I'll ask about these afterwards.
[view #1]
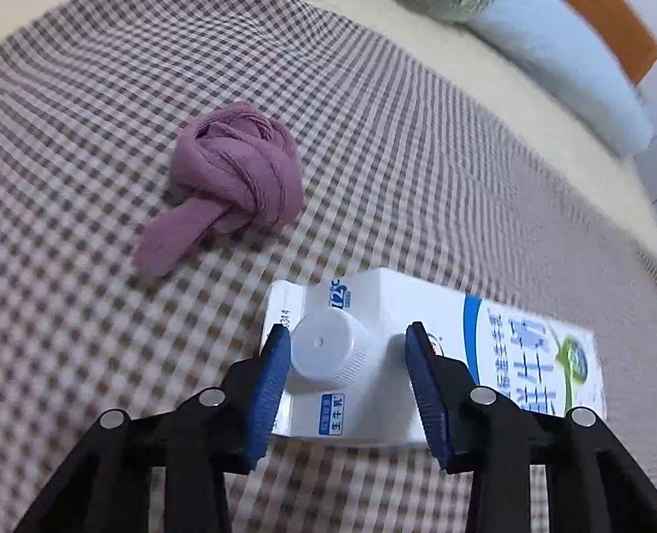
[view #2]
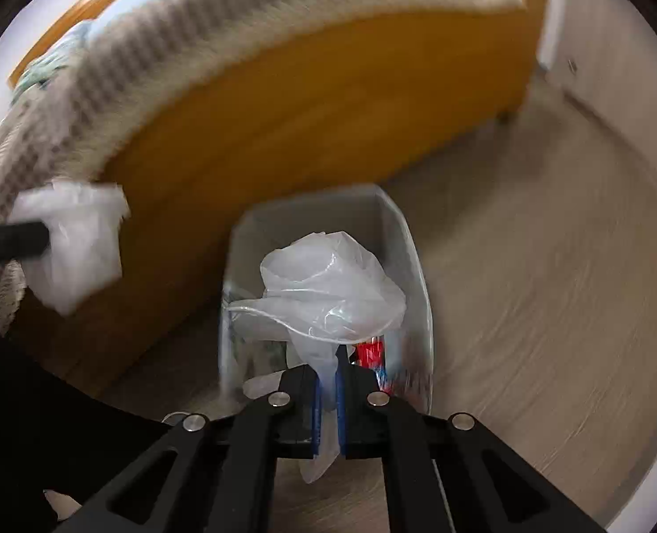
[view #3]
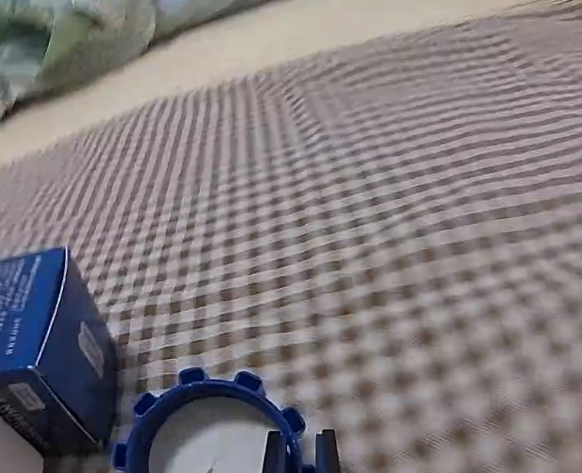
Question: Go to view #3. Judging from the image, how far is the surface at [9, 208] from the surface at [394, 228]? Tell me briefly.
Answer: ~37.2 centimeters

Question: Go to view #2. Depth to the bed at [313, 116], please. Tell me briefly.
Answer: Roughly 26.6 centimeters from the viewpoint.

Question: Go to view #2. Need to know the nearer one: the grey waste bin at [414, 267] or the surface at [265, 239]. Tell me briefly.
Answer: The grey waste bin at [414, 267] is in front.

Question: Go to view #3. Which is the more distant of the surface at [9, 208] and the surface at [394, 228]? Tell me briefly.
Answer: It's the surface at [9, 208].

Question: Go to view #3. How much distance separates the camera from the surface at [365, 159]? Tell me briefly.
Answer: That's 28.7 centimeters.

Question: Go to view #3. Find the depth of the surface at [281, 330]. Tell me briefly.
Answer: Maybe 19.3 centimeters.

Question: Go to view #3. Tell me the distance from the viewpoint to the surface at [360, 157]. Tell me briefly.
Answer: About 29.1 centimeters from the camera.

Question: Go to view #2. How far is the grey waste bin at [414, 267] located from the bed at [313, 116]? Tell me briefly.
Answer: That's roughly 19.3 centimeters.

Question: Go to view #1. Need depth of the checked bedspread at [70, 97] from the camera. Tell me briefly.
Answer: Close to 18.3 centimeters.

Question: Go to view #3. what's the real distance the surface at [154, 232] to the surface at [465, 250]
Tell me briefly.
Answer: ~18.2 centimeters

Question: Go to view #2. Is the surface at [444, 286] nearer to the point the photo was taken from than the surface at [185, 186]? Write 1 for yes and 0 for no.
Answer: 0

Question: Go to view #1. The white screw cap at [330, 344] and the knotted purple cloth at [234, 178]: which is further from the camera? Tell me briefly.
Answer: Looks like the knotted purple cloth.

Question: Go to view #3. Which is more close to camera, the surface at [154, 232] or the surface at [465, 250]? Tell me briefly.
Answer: The surface at [465, 250] is closest.

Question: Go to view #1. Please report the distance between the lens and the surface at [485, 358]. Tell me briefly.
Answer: 14.1 centimeters or so.

